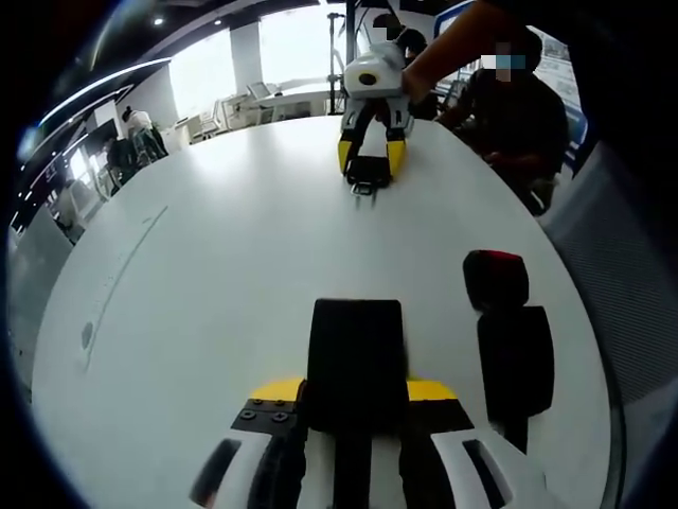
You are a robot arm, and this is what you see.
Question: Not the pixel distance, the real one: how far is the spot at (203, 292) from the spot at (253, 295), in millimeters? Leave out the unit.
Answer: 52

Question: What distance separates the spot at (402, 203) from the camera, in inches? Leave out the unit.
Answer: 9.4

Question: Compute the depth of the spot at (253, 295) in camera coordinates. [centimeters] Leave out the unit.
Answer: 16.7

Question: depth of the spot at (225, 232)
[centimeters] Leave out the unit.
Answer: 21.5

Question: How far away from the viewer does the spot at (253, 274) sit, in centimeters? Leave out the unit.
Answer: 18.0

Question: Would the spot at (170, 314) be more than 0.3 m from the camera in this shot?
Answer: No

